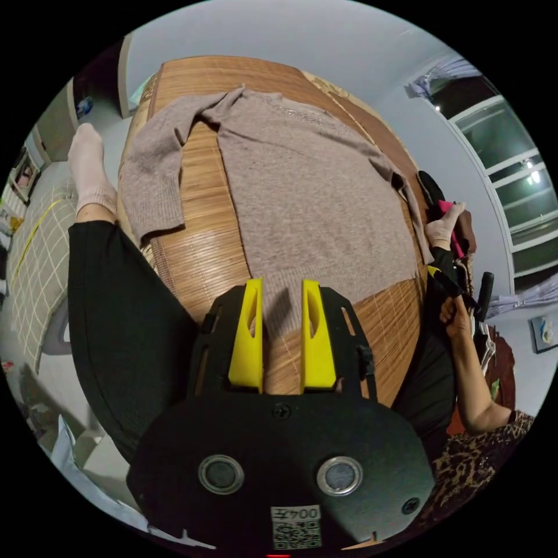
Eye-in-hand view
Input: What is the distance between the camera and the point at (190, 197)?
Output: 22.4 centimeters
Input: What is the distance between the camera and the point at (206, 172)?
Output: 23.7 centimeters
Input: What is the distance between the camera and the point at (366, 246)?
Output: 36.6 centimeters
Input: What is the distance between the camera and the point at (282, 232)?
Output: 28.0 centimeters
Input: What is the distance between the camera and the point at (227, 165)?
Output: 24.9 centimeters
